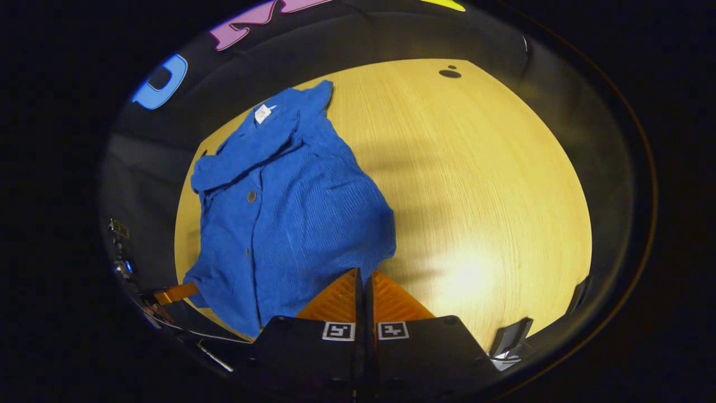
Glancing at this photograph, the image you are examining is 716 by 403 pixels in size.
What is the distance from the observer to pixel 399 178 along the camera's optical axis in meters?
0.22

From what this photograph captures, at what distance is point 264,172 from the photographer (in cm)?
28.9

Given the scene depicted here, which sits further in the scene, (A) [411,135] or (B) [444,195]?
(A) [411,135]

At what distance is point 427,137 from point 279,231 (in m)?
0.26

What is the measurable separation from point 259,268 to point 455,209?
0.27m

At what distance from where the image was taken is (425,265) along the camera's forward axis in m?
0.18

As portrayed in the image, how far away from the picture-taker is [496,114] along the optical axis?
208mm

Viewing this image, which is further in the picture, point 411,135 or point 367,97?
point 367,97

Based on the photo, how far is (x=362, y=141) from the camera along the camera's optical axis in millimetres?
260

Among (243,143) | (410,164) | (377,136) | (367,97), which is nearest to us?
(410,164)

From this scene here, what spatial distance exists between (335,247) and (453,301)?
0.16 meters

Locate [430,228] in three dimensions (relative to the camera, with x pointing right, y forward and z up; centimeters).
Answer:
(8.1, 19.3, -2.9)

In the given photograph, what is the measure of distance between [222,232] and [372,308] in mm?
323

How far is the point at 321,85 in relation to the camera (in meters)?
0.32

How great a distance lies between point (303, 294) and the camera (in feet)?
0.63

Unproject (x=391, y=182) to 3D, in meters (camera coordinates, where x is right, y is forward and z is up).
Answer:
(0.040, 0.224, 0.034)

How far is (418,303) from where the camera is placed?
0.09 metres

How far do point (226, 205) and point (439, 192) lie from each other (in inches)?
14.65

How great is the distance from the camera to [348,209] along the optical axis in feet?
0.70

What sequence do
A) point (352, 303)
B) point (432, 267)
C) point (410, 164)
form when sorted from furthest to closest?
point (410, 164) → point (432, 267) → point (352, 303)

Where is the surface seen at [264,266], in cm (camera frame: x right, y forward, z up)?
(-13.2, 21.3, -9.6)

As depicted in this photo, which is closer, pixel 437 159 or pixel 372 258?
pixel 372 258

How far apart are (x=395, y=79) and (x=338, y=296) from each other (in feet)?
1.45
